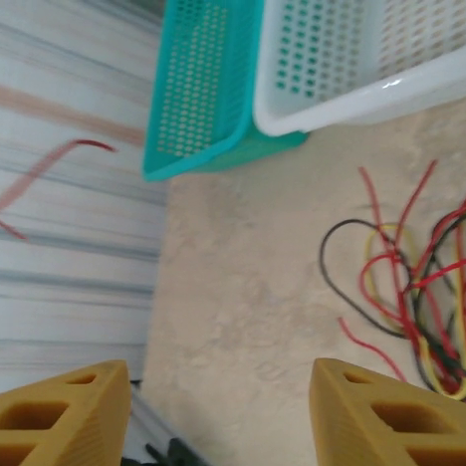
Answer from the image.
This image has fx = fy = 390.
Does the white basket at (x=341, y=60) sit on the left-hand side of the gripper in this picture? No
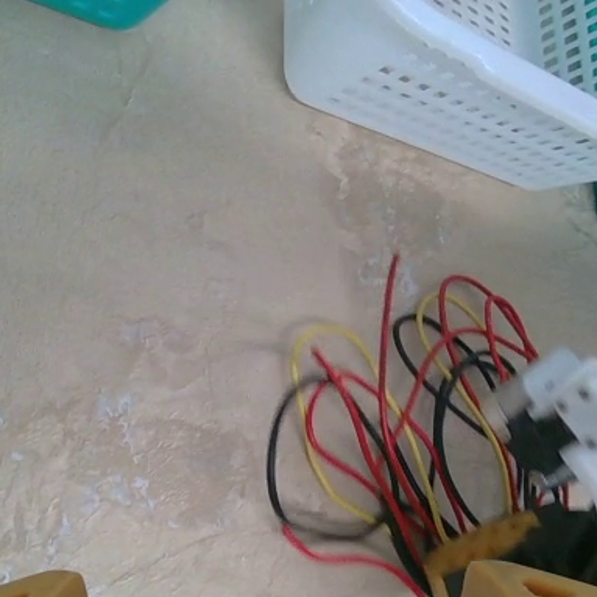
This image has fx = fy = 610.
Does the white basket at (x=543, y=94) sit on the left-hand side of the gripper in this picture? No
